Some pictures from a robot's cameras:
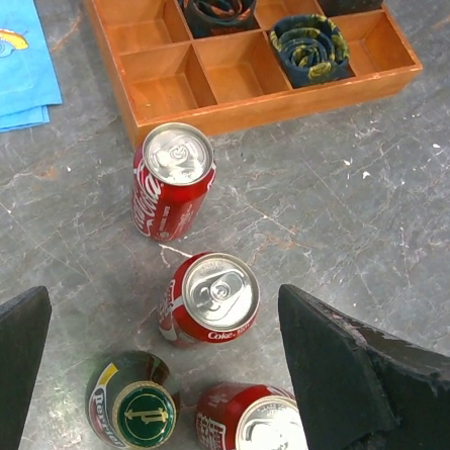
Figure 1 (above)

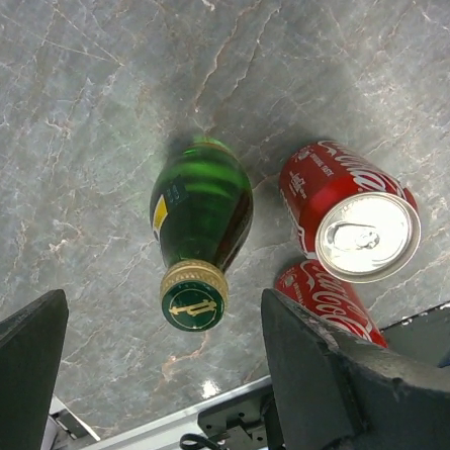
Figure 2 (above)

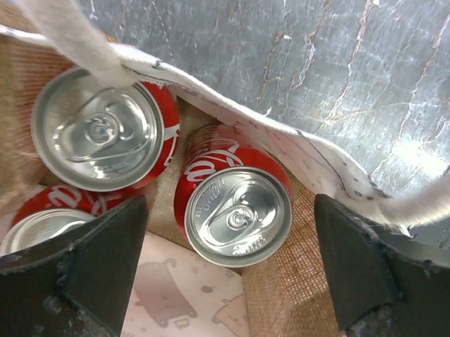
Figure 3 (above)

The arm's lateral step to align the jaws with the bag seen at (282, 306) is 1.1 inches to the right.
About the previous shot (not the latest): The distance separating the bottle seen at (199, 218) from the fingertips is 2.4 inches.
